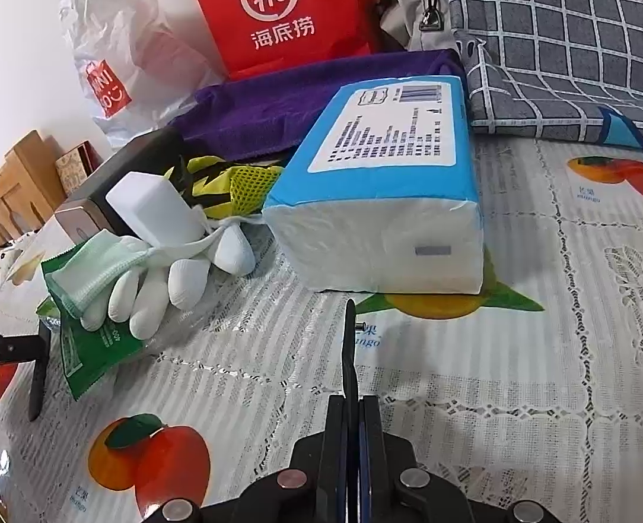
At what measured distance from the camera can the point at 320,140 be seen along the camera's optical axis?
0.184 m

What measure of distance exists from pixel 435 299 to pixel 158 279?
15.1 centimetres

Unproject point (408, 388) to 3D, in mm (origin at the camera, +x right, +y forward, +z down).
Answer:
(34, 134, 49)

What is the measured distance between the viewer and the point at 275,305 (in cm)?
18.7

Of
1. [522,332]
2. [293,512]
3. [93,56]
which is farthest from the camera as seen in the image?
[93,56]

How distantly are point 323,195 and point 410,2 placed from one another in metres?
0.414

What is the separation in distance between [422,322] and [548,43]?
14.02 inches

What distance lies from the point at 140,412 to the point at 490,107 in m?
0.312

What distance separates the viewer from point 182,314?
0.615 feet

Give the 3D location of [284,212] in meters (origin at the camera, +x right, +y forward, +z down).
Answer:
(-0.016, 0.152, -0.020)

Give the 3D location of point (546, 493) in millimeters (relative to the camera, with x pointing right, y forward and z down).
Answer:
(76, 87, 76)

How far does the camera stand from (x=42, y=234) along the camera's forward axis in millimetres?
444

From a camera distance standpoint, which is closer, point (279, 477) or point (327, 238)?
point (279, 477)

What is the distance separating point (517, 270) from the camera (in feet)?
0.529

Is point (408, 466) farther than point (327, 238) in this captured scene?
No

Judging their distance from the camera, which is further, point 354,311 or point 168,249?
point 168,249

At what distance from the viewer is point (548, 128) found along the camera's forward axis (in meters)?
0.232

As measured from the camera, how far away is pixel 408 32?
414 millimetres

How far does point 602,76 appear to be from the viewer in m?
0.276

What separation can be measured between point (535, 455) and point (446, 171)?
0.112 metres

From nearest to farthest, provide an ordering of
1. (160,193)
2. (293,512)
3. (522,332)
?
(293,512)
(522,332)
(160,193)

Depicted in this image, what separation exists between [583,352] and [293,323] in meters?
0.134

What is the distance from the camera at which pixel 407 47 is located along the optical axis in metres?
0.442
